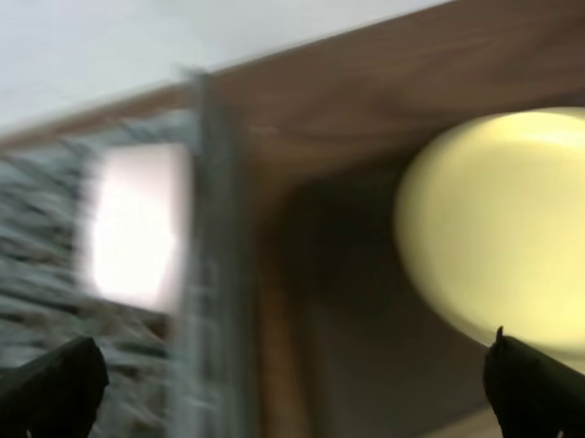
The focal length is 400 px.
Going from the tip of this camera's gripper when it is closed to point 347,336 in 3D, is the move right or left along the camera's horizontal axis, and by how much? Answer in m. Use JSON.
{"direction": "right", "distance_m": 0.041}

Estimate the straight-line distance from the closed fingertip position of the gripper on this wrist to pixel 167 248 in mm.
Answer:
147

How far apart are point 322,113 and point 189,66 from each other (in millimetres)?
162

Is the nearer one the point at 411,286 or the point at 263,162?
the point at 411,286

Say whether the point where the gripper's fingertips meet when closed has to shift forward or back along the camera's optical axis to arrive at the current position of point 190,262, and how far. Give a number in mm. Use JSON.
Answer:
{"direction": "forward", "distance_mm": 122}

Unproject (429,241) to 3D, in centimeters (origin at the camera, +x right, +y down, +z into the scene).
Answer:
(10.2, 1.7, 29.6)

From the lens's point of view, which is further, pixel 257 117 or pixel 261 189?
pixel 257 117

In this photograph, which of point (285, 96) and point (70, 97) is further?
point (70, 97)

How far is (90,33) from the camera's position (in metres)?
0.371

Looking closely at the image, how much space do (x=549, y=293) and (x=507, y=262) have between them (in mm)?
32

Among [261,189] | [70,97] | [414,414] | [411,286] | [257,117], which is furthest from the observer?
[70,97]

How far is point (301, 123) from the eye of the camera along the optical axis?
1.206ft

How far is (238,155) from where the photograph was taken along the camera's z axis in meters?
0.366

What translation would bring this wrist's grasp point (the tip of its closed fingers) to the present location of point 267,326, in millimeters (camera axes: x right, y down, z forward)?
(-17, 46, 198)

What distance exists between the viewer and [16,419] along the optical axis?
0.216ft

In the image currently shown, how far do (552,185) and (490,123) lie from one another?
66 mm

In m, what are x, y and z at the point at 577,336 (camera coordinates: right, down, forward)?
(0.181, 0.075, 0.251)

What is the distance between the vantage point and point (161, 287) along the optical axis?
227mm

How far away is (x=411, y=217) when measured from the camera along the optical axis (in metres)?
0.307

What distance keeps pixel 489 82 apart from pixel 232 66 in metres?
0.251

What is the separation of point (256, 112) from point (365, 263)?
0.184 meters

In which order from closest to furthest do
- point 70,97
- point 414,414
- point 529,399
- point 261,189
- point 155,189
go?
point 529,399 → point 155,189 → point 414,414 → point 261,189 → point 70,97

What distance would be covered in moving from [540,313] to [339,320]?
13.3 cm

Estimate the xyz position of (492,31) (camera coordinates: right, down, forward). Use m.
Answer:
(0.188, -0.177, 0.370)

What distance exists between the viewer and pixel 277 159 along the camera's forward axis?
35.6cm

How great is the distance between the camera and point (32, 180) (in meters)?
0.375

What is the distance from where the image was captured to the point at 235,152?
36.6 cm
